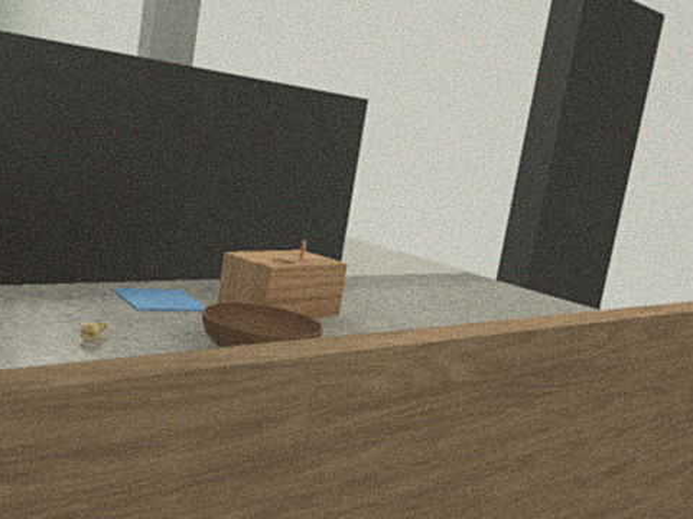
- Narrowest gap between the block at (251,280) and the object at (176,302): 2 centimeters
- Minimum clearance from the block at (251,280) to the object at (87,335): 21 centimeters
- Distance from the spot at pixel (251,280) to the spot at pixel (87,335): 25 centimeters
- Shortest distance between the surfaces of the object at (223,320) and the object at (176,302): 10 centimeters
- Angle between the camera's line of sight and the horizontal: 9 deg
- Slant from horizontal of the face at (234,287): 90 deg
